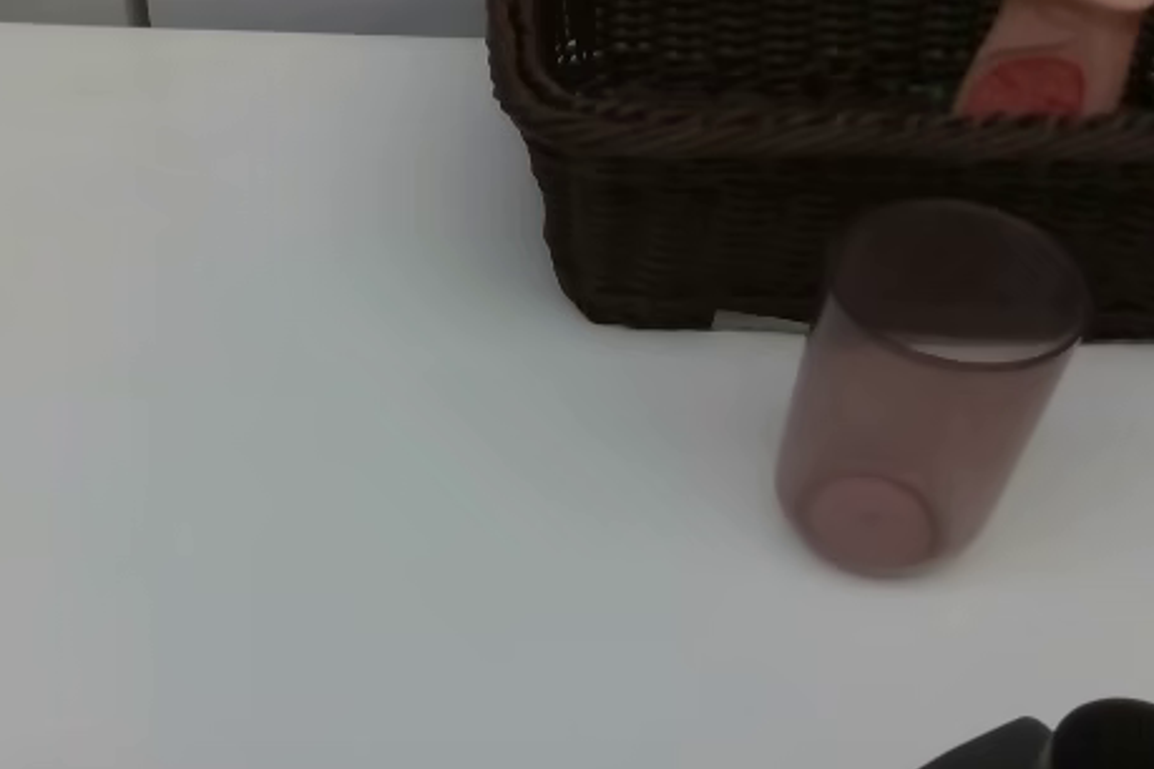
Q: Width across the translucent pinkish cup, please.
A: about 6.2 centimeters
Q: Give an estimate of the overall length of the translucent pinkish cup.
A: about 10.9 centimeters
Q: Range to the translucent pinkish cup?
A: about 40.3 centimeters
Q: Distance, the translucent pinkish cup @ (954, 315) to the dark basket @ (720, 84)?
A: about 23.9 centimeters
